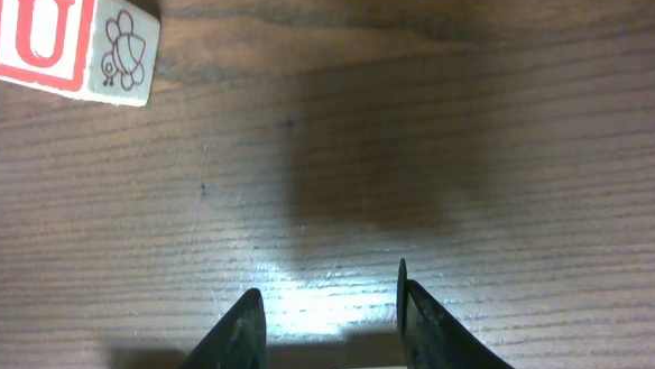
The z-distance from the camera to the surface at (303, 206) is 12.5 centimeters.
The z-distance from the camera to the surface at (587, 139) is 11.2 centimeters.
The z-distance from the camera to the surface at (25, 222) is 13.9 centimeters.
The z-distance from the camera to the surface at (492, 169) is 11.7 centimeters.
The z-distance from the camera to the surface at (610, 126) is 11.1 centimeters.
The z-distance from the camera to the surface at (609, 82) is 11.0 centimeters.
